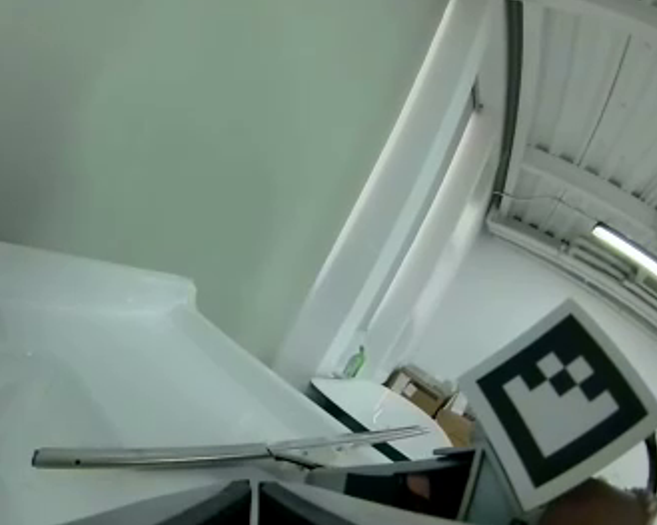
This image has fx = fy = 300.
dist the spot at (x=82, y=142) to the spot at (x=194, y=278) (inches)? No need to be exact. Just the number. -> 16
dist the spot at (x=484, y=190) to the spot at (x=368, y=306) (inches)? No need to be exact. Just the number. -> 96
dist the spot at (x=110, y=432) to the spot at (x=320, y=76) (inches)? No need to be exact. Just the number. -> 36
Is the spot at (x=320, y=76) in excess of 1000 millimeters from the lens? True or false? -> False.
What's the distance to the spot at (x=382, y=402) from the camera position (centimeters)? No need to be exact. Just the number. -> 159
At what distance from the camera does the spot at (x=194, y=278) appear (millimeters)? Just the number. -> 700
